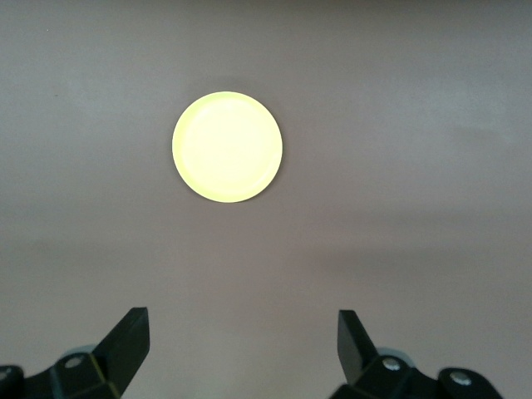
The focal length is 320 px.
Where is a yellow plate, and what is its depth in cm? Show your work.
Location: (226, 141)
Opposite edges: (188, 107), (266, 186)
Apparent size = sqrt((266 - 188)**2 + (186 - 107)**2) = 111 px
True size ~ 18.5 cm
Distance = focal length * true size / apparent size = 320 * 18.5 / 111 = 53.3 cm
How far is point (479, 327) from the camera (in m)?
0.629
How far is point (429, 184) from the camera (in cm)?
58.0
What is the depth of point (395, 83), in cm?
54.9
